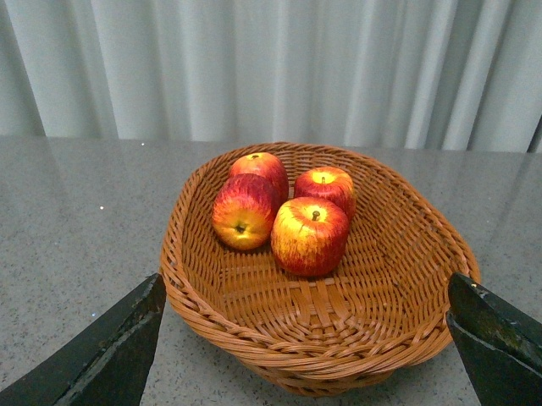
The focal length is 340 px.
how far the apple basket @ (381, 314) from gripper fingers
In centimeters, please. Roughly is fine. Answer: 20
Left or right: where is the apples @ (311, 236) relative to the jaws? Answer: right
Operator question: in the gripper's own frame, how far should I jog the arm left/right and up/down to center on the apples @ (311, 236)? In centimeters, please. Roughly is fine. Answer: right 2 / down 9
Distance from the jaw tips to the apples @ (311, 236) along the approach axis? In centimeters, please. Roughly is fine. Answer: 15
